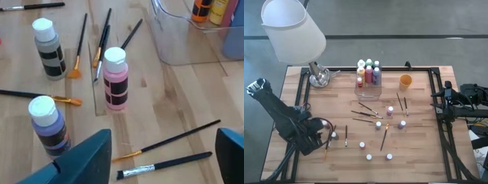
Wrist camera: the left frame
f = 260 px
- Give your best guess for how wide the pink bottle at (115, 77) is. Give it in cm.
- 3.3 centimetres.
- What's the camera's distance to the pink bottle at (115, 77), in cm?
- 33.2 centimetres.
